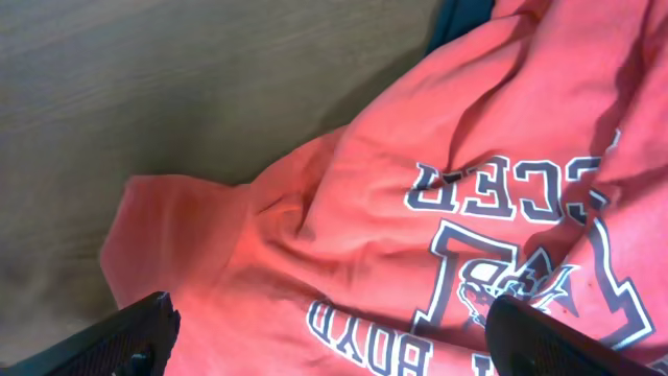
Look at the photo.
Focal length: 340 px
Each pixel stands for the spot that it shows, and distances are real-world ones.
Work out how far the point at (118, 258) is from the point at (310, 327).
Approximately 19.0 centimetres
Determine whether the point at (579, 215) is positioned at a distance of less than 10 centimetres from the camera.
No
i need the depth for the point at (103, 239)
Approximately 33.7 centimetres
Farther one, the point at (310, 327) or the point at (159, 244)?
The point at (159, 244)
20 centimetres: is the point at (118, 258) farther than that from the camera?
Yes
depth of the point at (331, 151)
Approximately 29.0 centimetres
Less than 18 centimetres between the lens and the point at (241, 95)?
No
